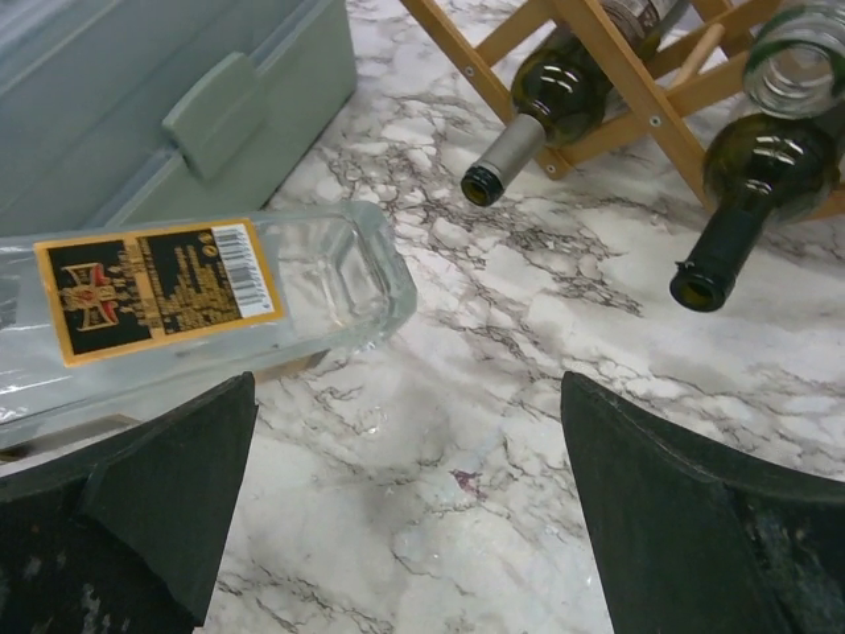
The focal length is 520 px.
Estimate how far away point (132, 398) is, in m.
0.17
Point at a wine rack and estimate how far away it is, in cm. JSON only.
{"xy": [658, 111], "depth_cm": 34.2}
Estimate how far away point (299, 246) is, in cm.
21.9
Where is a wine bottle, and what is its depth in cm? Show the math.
Pixel: (770, 165)
Endpoints: (707, 150), (781, 222)
Size in the image = sqrt((781 - 707)**2 + (222 - 150)**2) = 103 px
True size ~ 6.2 cm
Distance = focal length * true size / size in the image = 520 * 6.2 / 103 = 31.3 cm
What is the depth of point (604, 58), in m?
0.34
